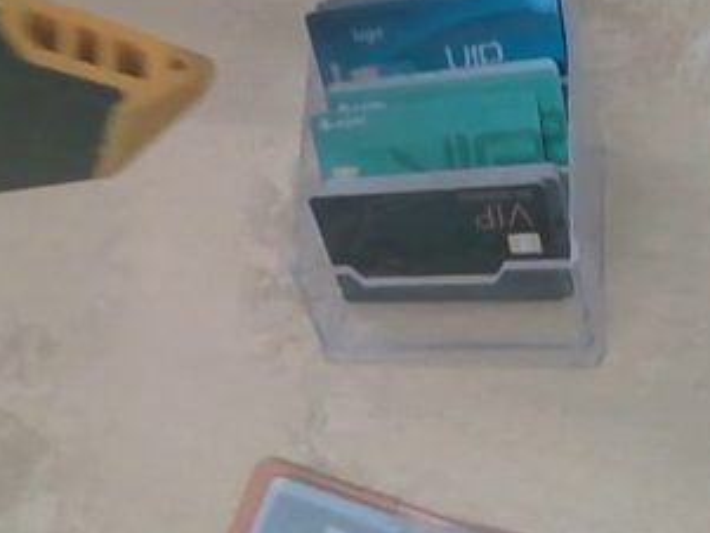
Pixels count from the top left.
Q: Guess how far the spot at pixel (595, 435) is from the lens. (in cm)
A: About 32.7 cm
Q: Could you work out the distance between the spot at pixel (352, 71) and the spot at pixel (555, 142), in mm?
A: About 84 mm
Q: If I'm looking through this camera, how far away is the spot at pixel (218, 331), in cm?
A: About 39.9 cm
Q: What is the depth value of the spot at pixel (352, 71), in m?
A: About 0.361 m
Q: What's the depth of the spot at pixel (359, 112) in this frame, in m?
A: About 0.345 m
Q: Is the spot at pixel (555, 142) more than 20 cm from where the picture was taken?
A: Yes
